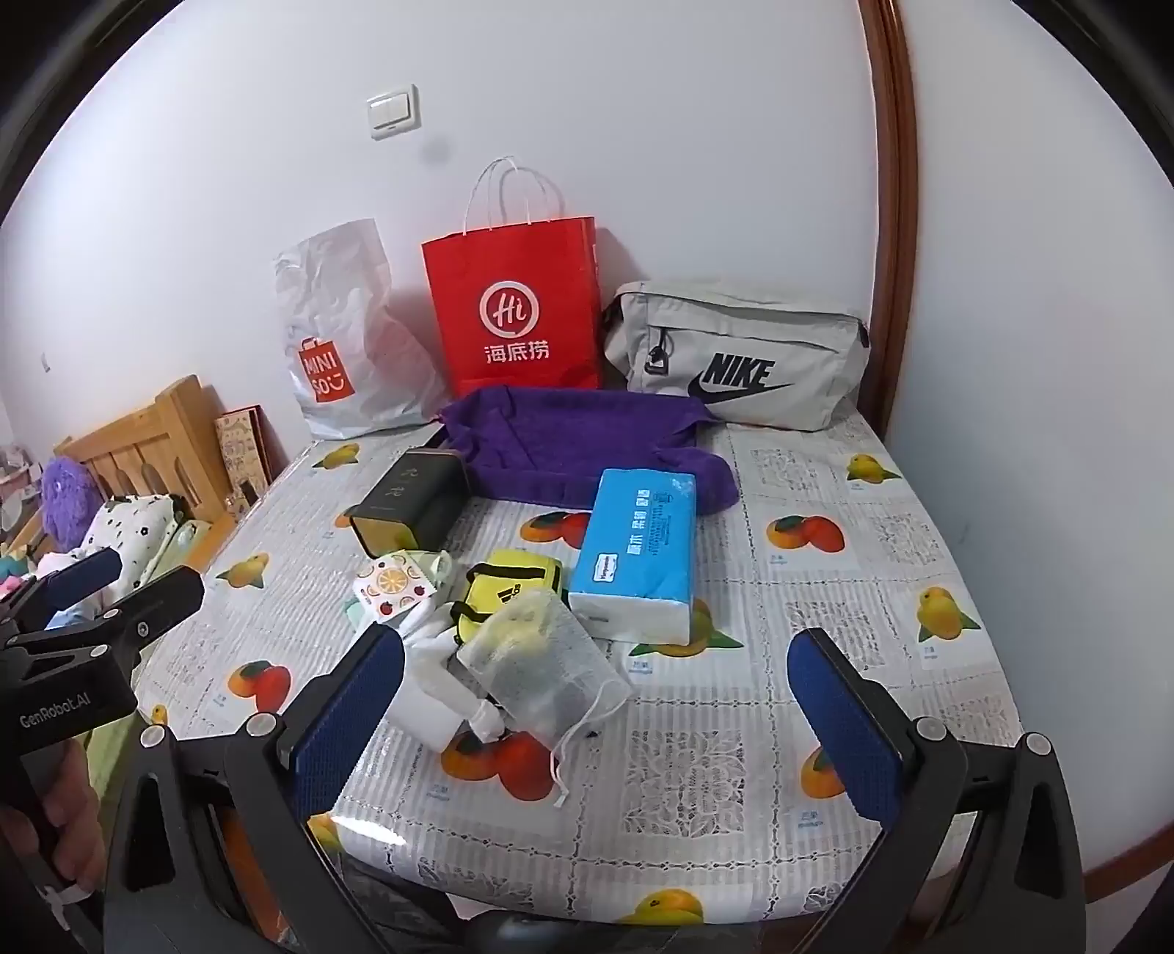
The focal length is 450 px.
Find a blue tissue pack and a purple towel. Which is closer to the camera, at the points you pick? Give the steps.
Blue tissue pack: at (633, 571), depth ≈ 32.4 cm
Purple towel: at (532, 445), depth ≈ 57.9 cm
Depths: 32.4 < 57.9
Closer: blue tissue pack
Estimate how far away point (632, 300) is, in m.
0.565
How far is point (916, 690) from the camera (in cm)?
26.4
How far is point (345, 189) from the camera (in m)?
0.551
